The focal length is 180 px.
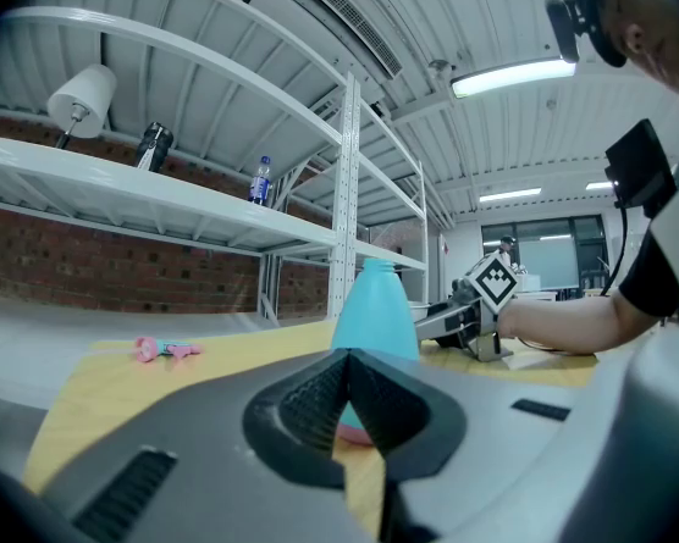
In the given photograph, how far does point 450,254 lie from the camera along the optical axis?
14.628 ft

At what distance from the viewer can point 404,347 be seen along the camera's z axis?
0.434 ft

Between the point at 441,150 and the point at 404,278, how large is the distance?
2020 millimetres

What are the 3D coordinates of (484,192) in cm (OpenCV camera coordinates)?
(300.7, -162.5, 298.9)

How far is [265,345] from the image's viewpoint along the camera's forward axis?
312 millimetres

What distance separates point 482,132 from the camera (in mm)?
1649

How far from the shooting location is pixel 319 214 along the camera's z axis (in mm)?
1427

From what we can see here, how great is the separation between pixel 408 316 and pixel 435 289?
220.8 centimetres

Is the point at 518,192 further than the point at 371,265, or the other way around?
the point at 518,192

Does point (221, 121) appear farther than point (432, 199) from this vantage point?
No

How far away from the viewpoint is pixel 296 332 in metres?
0.423

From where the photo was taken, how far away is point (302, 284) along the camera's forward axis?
1311 millimetres

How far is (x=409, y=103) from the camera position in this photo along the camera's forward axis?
150.0cm

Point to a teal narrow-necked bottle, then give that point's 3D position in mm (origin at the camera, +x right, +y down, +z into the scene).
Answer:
[376, 306], at (28, 27, 135)

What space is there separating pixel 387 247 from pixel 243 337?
2.126 m

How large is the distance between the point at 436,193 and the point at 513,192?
4.895 ft

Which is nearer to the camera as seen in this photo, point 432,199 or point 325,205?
point 325,205

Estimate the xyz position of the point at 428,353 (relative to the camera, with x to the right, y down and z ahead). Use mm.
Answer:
(152, 145, 289)
